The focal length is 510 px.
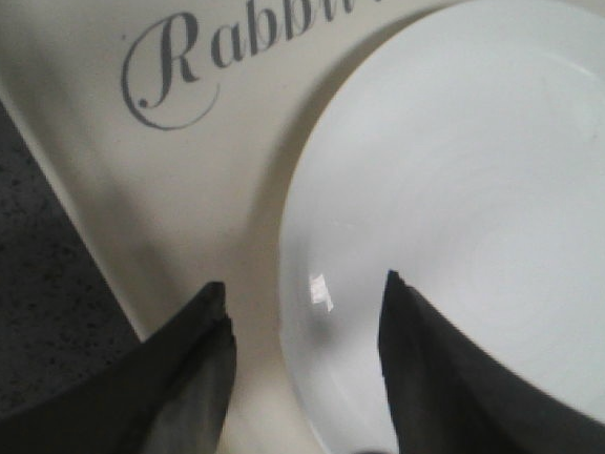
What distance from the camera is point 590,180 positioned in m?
0.203

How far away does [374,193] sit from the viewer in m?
0.178

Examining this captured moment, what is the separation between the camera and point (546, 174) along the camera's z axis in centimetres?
19.8

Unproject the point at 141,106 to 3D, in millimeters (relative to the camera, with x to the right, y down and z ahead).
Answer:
(-50, -37, 159)

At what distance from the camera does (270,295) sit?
0.169 meters

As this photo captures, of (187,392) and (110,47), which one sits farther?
(110,47)

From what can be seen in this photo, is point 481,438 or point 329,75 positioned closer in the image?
point 481,438

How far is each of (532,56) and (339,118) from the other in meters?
0.085

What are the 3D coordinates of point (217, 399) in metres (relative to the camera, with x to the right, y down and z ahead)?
(-0.017, 0.035, 0.107)

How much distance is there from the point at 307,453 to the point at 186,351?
0.104 meters

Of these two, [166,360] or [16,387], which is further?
[16,387]

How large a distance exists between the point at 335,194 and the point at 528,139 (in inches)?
3.27

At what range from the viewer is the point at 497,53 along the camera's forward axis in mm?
185

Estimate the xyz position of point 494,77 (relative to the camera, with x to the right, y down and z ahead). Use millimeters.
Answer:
(71, -56, 189)

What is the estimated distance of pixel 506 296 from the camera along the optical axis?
0.194m

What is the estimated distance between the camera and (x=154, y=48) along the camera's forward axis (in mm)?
160

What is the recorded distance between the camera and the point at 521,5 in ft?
0.576

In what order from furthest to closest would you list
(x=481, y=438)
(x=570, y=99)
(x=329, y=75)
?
(x=570, y=99), (x=329, y=75), (x=481, y=438)

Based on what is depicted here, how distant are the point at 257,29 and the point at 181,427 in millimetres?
128

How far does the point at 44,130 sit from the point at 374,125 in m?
0.101

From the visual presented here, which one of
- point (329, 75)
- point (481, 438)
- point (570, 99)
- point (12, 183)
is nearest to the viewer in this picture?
point (481, 438)

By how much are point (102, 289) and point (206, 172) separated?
0.047 m

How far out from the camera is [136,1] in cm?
15.8
